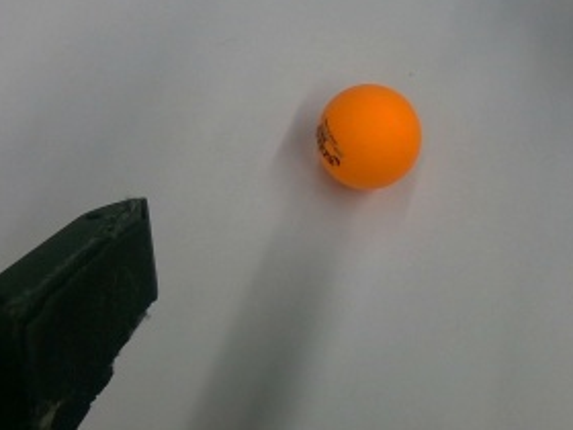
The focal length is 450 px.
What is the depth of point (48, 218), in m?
0.166
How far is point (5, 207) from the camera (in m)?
0.164
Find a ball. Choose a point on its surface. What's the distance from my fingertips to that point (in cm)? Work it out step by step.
Where the fingertips would meet: at (369, 213), depth ≈ 11.4 cm
Ball: at (369, 136), depth ≈ 15.8 cm
Forward = object depth - fingertip depth = 15.8 - 11.4 = 4.4 cm
Right of the fingertips ≈ 0.4 cm
Down from the fingertips ≈ -2.5 cm
Distance = sqrt(forward^2 + right^2 + down^2) = sqrt(4.4^2 + 0.4^2 + (-2.5)^2) = 5.1 cm
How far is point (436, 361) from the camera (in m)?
0.171
